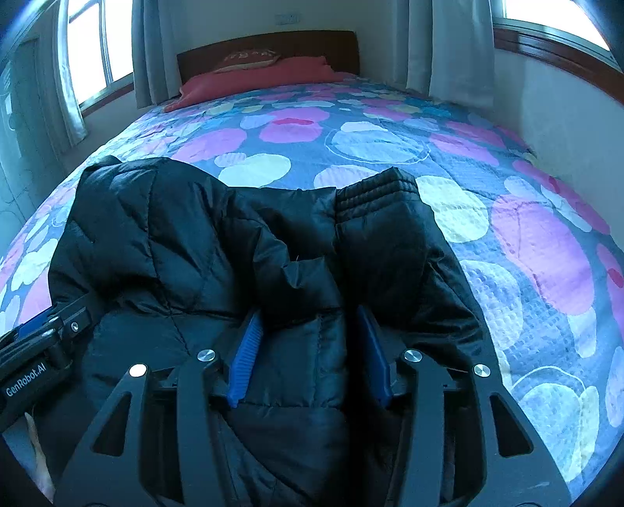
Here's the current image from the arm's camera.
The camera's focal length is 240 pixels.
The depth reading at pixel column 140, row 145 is 51 cm.
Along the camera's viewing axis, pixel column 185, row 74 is 112 cm out.
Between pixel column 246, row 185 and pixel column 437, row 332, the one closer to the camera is pixel column 437, row 332.
